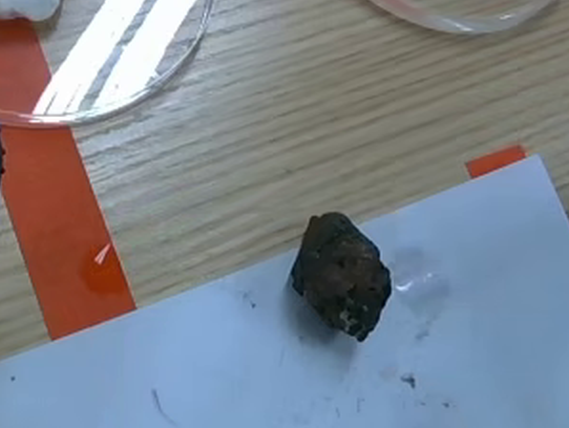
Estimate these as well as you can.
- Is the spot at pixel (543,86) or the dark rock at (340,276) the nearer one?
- The dark rock at (340,276) is in front.
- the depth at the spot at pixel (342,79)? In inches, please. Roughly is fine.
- About 8 in.
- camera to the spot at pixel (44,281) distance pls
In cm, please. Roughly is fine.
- It's roughly 17 cm from the lens.
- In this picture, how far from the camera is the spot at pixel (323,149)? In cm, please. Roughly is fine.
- 20 cm, roughly.
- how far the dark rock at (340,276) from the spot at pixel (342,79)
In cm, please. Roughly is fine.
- Looks like 6 cm.
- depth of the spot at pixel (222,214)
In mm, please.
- That's 185 mm.
